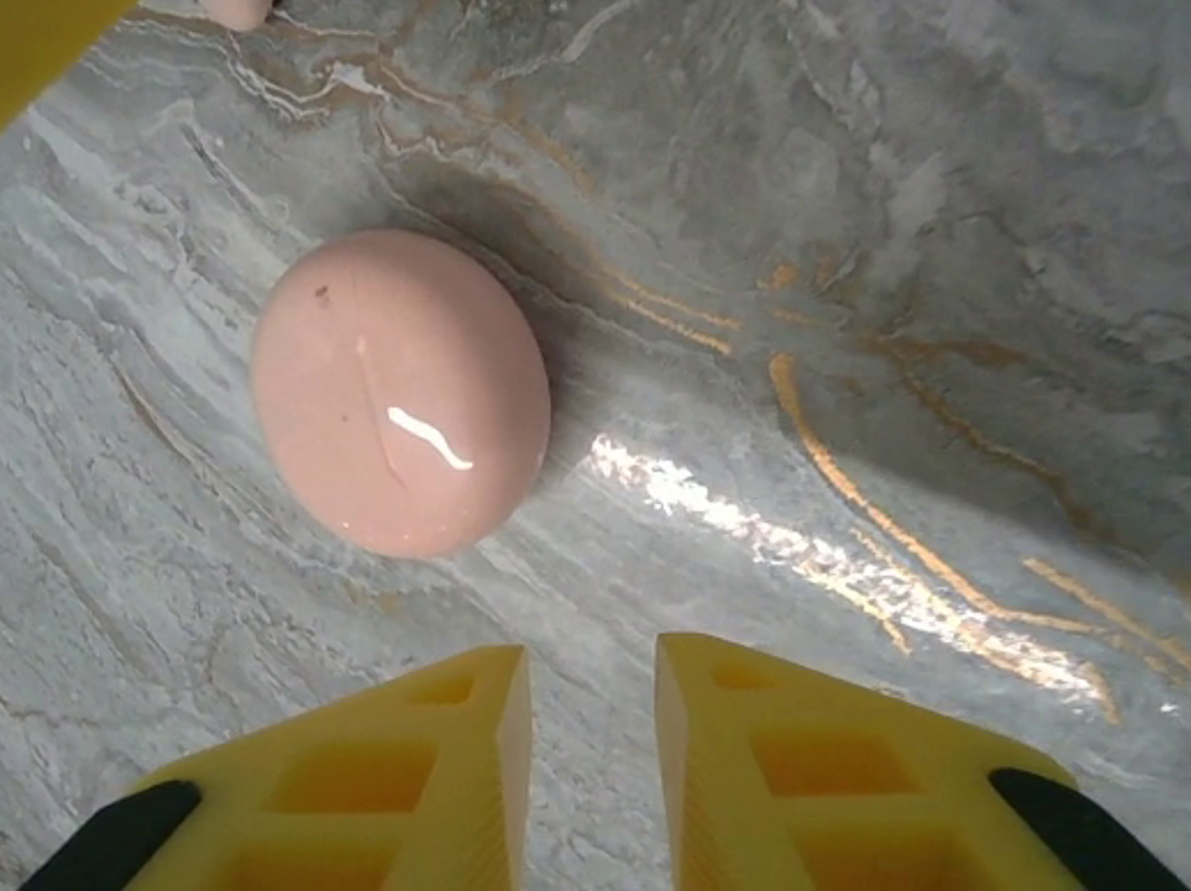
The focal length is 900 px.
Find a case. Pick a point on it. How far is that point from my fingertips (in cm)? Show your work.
Where the fingertips would meet: at (592, 679), depth ≈ 9.4 cm
Case: at (399, 390), depth ≈ 12.2 cm
Forward = object depth - fingertip depth = 12.2 - 9.4 = 2.8 cm
Right of the fingertips ≈ -2.6 cm
Down from the fingertips ≈ -2.8 cm
Distance = √(forward² + right² + down²) = √(2.8² + (-2.6)² + (-2.8)²) = 4.7 cm
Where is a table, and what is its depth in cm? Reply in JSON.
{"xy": [947, 247], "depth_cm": 10.7}
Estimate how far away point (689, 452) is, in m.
0.128
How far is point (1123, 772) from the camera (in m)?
0.111
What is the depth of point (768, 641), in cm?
13.0
